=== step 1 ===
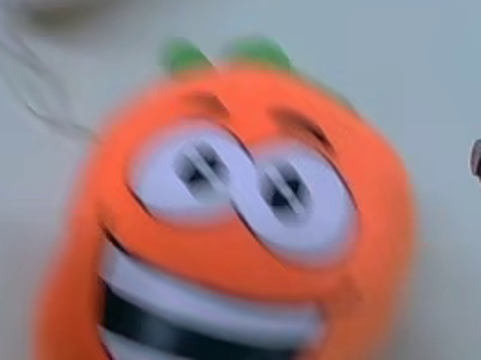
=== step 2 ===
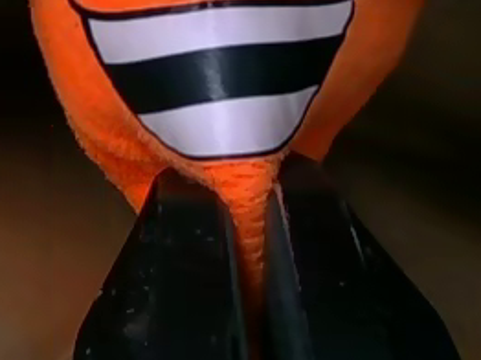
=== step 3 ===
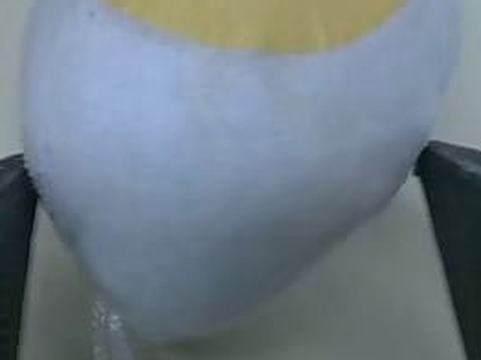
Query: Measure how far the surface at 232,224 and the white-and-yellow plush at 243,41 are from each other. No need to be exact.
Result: 20 mm
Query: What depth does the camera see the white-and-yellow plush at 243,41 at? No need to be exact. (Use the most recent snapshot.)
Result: 78 mm
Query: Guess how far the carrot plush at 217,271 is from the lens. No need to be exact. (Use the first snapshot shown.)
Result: 126 mm
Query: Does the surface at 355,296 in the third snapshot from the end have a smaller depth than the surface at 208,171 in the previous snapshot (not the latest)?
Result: no
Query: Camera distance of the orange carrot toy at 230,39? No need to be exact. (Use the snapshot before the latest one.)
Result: 86 mm
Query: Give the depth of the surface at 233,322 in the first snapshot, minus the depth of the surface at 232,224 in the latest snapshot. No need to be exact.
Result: 44 mm
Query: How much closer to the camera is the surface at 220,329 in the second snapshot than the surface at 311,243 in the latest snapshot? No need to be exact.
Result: 22 mm
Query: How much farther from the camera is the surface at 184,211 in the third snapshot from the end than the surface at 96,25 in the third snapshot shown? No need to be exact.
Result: 48 mm
